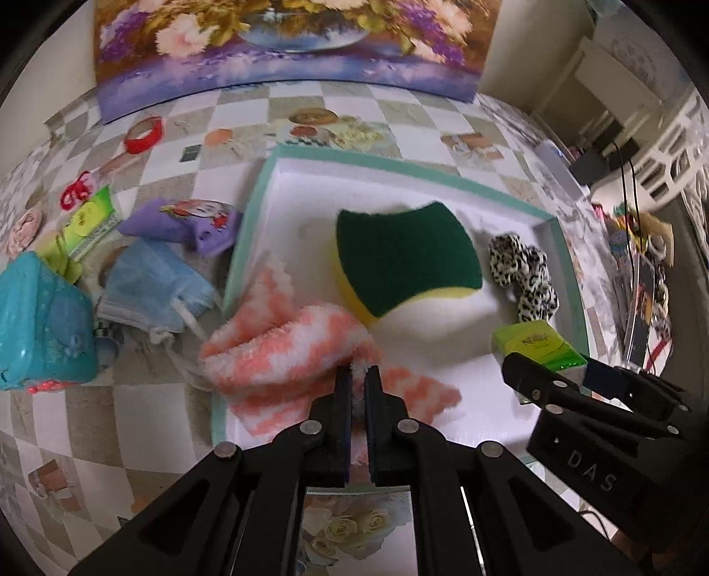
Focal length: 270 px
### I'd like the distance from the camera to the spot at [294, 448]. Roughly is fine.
That's 6 centimeters.

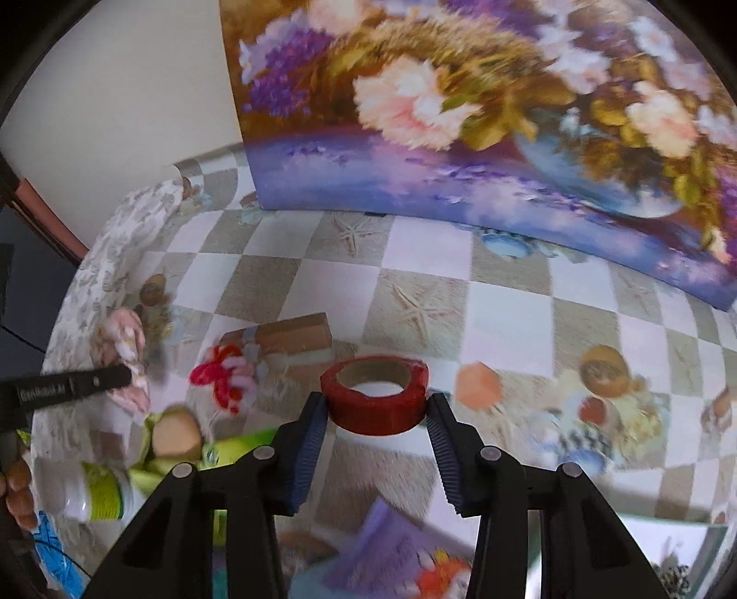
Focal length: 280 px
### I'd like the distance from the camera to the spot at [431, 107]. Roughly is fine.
That's 15 centimeters.

